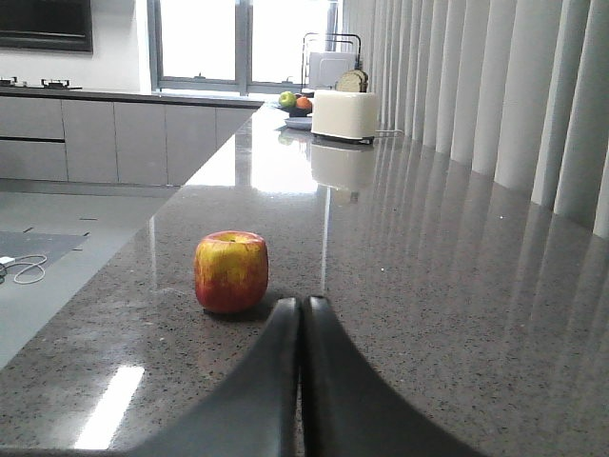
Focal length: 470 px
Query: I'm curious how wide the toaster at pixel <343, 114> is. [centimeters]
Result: 16.0 centimeters
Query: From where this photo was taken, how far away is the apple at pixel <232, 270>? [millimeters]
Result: 402 millimeters
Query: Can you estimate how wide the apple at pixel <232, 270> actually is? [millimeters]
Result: 65 millimeters
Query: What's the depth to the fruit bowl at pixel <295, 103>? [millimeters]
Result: 2408 millimeters
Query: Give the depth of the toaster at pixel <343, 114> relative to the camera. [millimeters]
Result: 1618 millimeters
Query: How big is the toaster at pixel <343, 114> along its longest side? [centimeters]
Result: 24.3 centimeters
